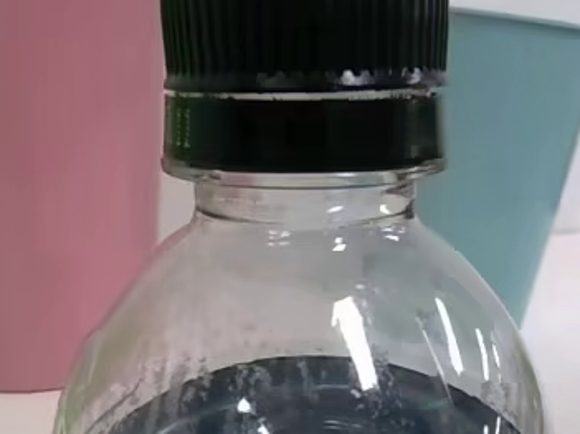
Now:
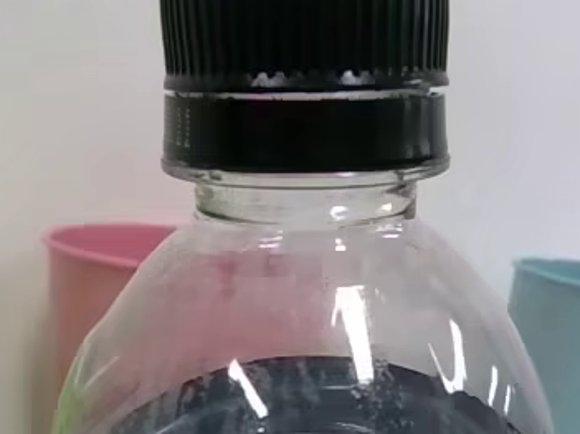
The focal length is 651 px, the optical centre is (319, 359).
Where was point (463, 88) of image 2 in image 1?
out of view
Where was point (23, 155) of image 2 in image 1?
out of view
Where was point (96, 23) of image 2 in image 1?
out of view
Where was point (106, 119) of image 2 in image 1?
out of view
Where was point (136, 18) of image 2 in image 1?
out of view
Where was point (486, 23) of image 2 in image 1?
out of view
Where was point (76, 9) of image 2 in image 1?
out of view
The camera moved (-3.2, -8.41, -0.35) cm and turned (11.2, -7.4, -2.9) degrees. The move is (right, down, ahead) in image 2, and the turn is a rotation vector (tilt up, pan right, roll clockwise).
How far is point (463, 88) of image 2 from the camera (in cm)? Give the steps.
Match in image 1: out of view, so can't triangulate
Depth ~ 51.1 cm
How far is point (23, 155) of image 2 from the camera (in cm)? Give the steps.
Match in image 1: out of view, so can't triangulate
Depth ~ 40.0 cm
